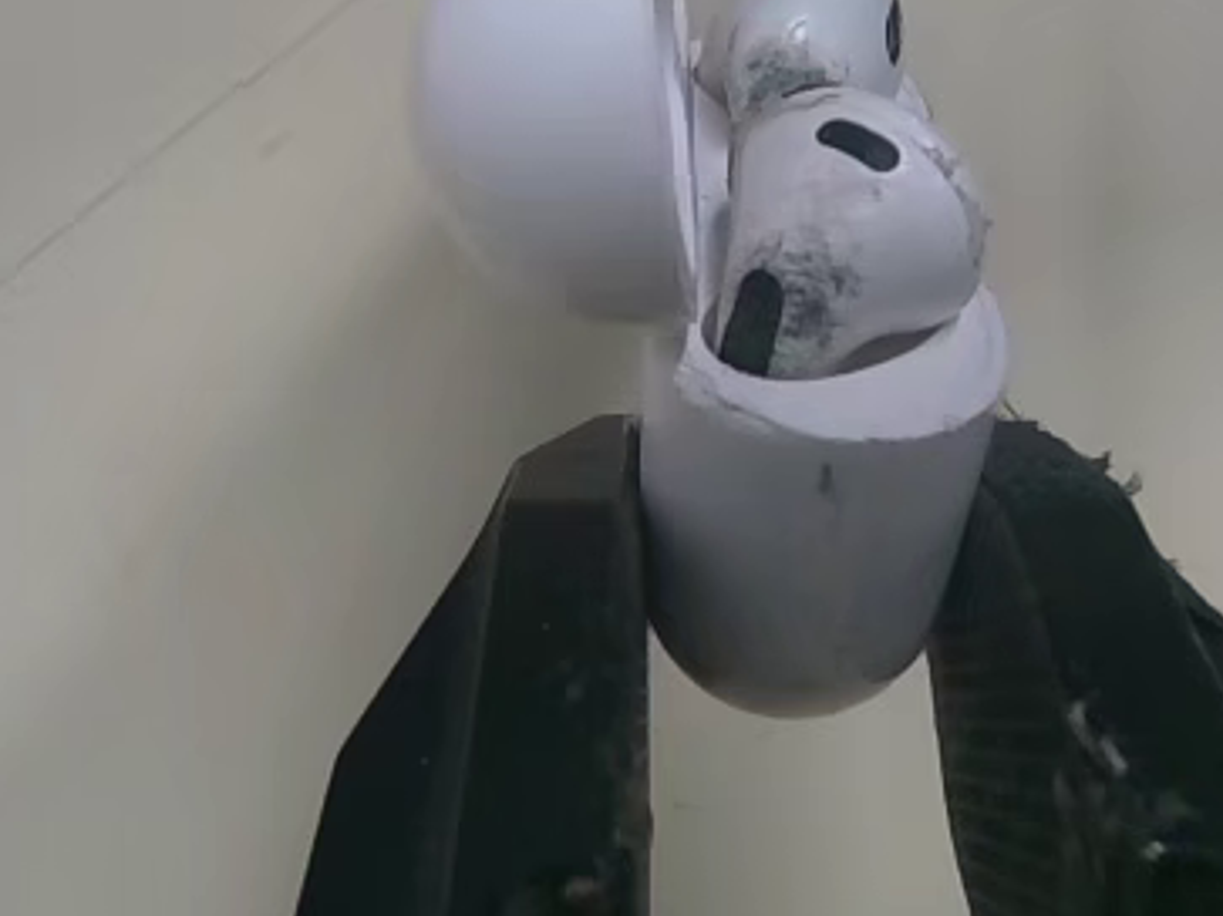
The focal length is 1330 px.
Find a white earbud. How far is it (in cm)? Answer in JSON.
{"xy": [857, 237], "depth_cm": 6.5}
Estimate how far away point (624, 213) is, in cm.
6.9
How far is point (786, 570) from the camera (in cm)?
7.3
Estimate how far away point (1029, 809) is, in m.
0.067
